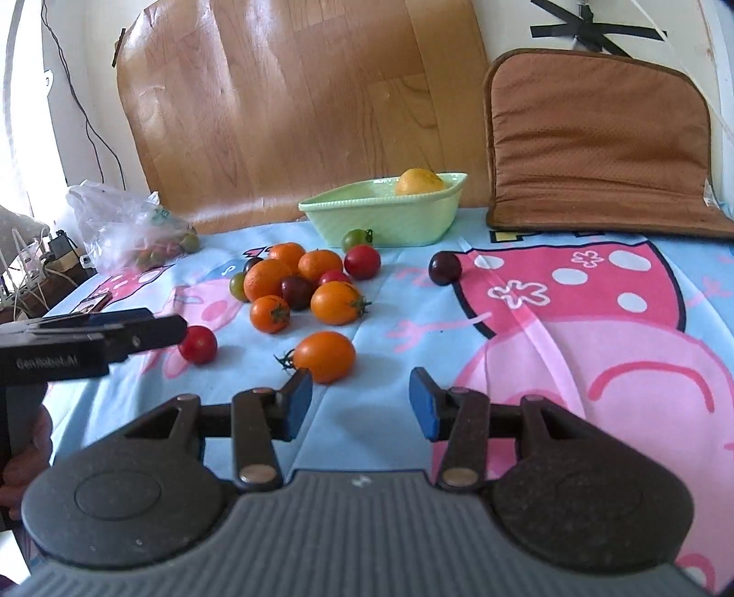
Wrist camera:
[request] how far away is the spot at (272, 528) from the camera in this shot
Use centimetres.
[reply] 4.1 cm.
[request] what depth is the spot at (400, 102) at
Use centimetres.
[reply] 43.1 cm.
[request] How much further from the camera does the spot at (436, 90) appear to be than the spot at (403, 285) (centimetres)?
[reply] 14.2 cm.
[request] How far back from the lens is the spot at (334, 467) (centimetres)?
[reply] 13.2 cm.
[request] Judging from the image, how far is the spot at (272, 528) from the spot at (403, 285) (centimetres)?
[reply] 22.9 cm.
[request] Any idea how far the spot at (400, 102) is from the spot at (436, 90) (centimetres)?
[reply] 5.5 cm.
